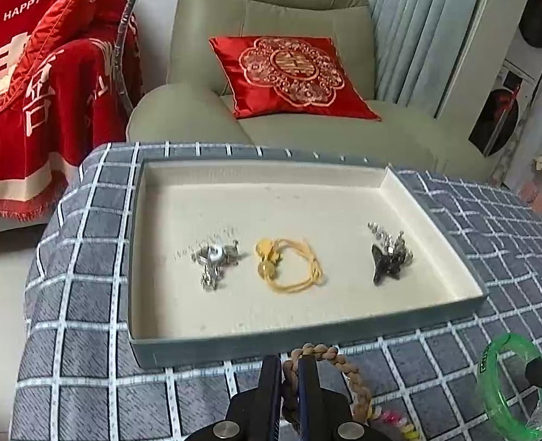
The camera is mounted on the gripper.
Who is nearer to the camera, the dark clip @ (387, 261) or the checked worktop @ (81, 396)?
The checked worktop.
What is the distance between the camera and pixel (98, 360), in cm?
18.7 centimeters.
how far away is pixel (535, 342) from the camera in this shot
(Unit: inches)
10.1 inches.
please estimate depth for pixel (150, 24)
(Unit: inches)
48.9 inches.
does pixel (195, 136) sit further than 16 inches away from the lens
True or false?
True.
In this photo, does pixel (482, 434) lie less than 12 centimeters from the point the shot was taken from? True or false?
False.
